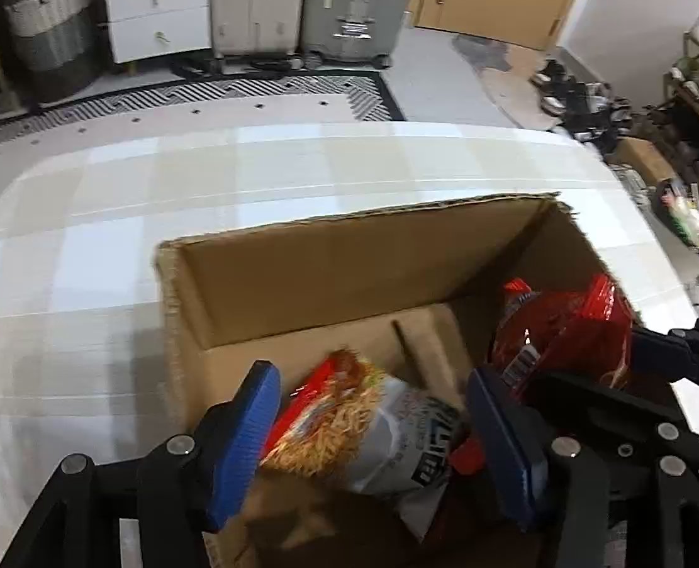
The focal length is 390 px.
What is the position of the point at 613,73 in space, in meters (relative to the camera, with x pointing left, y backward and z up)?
(-1.689, -1.815, 1.374)

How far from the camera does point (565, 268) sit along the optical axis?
20.0 cm

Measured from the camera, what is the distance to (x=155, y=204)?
0.27 metres

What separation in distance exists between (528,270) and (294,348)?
0.15m

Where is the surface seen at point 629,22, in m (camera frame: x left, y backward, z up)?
(-1.725, -1.532, 1.652)

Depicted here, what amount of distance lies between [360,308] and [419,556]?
15.2cm

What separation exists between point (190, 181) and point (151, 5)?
54.17 inches

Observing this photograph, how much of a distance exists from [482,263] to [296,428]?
0.479 ft

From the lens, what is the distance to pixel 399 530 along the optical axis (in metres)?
0.18

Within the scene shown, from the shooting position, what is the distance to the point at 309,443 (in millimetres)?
168

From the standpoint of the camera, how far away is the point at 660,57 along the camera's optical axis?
1.40m

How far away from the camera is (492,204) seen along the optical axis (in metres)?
0.19

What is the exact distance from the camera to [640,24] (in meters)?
1.45

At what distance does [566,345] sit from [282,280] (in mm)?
135

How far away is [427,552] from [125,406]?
0.19m

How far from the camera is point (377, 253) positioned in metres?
0.20

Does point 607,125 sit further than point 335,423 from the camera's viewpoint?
Yes

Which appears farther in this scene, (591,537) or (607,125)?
(607,125)

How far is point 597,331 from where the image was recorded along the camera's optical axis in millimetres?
136

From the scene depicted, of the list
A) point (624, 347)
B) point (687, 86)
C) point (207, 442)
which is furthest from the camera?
point (687, 86)

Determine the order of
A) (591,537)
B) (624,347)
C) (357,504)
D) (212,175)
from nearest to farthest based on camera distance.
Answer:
(591,537), (624,347), (357,504), (212,175)

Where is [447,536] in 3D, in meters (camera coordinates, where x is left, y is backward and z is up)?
(-0.051, -0.177, -0.141)

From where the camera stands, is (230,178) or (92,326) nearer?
(92,326)
